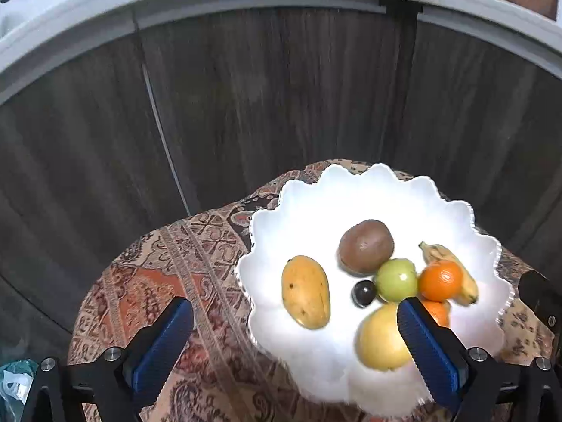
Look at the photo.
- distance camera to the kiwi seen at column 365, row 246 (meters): 0.265
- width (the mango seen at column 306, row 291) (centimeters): 4.6
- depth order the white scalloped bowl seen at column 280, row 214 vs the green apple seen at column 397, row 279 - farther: white scalloped bowl
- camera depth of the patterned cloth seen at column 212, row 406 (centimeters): 19.6
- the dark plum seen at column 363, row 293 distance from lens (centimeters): 25.3
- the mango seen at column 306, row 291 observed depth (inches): 9.5
